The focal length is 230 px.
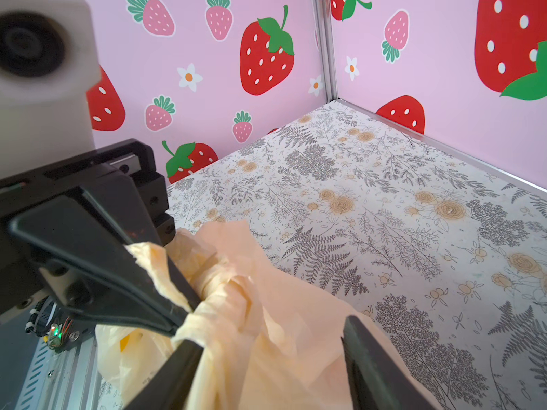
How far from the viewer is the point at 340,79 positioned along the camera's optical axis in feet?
2.365

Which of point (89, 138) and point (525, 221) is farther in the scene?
point (525, 221)

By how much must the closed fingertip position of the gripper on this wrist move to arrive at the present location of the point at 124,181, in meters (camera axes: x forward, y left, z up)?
(0.018, 0.074, 0.059)

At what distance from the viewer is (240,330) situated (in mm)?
86

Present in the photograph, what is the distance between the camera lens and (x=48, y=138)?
0.106 m

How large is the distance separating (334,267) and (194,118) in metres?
0.558

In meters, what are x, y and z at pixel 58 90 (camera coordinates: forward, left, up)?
(0.080, 0.075, 0.037)

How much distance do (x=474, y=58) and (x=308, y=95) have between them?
0.467 meters

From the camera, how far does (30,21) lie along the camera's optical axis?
0.065 metres

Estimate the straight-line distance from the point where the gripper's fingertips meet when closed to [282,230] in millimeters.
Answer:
347

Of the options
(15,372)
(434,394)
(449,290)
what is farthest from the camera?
(15,372)

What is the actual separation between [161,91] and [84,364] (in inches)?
22.36

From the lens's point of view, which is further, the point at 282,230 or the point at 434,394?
the point at 282,230

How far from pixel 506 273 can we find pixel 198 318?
38.7cm

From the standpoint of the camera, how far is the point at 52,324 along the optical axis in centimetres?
42.0

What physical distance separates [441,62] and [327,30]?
0.359m

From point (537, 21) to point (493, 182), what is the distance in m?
0.212

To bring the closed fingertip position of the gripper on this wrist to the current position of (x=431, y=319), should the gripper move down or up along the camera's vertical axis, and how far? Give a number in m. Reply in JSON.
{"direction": "down", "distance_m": 0.084}

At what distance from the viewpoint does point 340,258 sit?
1.209ft

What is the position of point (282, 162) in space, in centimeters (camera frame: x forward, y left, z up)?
(58.9, -2.3, 10.3)

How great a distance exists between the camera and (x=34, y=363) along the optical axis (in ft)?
1.321

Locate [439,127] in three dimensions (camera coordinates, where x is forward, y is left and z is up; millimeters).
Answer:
(487, -361, 158)

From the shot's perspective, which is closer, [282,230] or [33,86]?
[33,86]

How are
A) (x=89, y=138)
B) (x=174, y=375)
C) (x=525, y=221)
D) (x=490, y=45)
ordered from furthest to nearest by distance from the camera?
1. (x=490, y=45)
2. (x=525, y=221)
3. (x=89, y=138)
4. (x=174, y=375)

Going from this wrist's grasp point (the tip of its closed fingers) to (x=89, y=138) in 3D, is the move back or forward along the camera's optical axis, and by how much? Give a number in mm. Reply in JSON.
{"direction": "forward", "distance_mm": 26}

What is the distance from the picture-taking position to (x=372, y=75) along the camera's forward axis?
0.593m

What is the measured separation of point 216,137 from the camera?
2.381 feet
